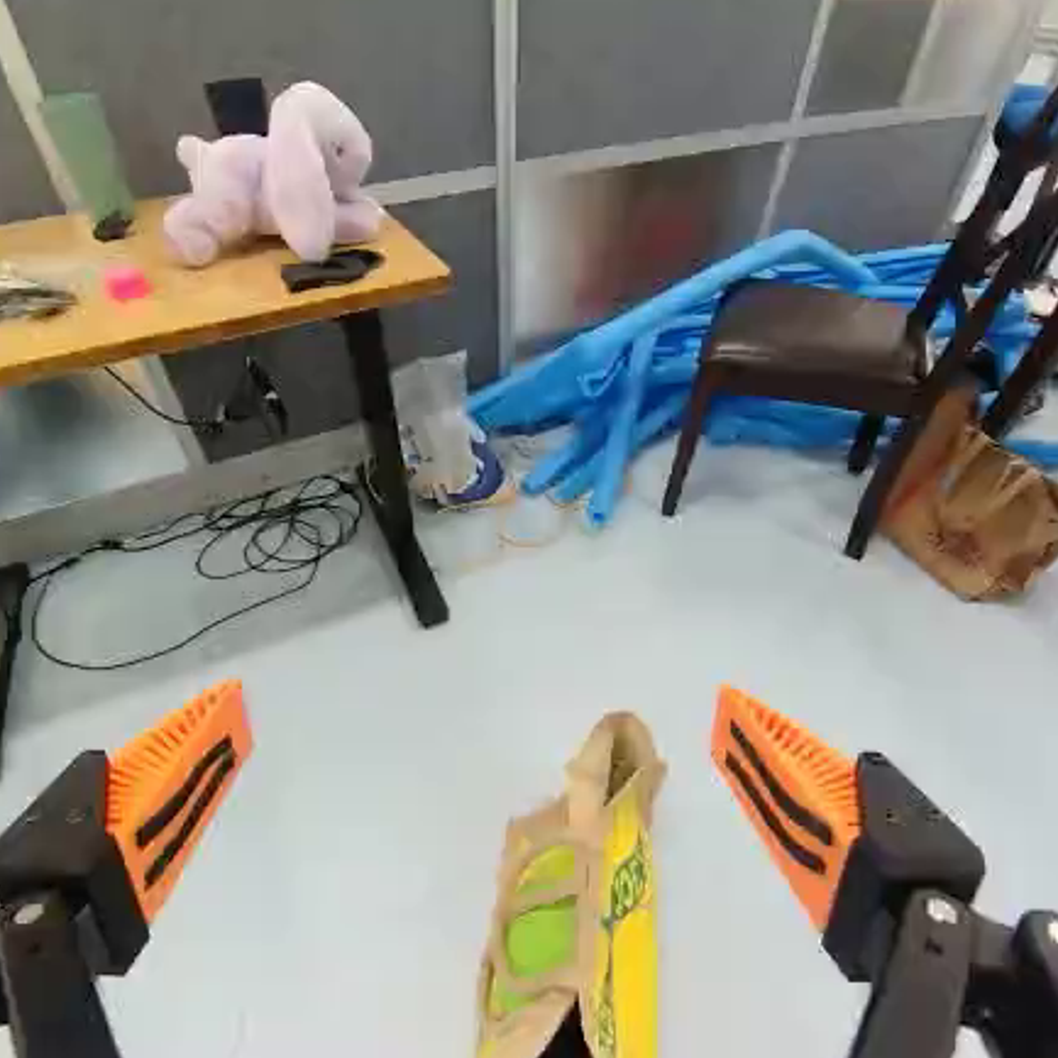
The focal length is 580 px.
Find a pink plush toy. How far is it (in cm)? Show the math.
Position in the image: (287, 184)
Endpoints: (167, 231), (370, 146)
Size in pixels = √((370 - 167)² + (231 - 146)²) = 220 px
True size ≈ 28.3 cm
Distance from the camera = focal length × true size / size in pixels = 580 × 28.3 / 220 = 74.6 cm
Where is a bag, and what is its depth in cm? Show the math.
Position in the image: (976, 514)
Endpoints: (929, 573), (1024, 461)
Size in pixels = √((1024 - 929)² + (573 - 461)²) = 147 px
True size ≈ 28.9 cm
Distance from the camera = focal length × true size / size in pixels = 580 × 28.9 / 147 = 114.0 cm
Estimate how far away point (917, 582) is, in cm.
127.7
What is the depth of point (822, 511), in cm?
144.6
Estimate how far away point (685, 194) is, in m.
1.479
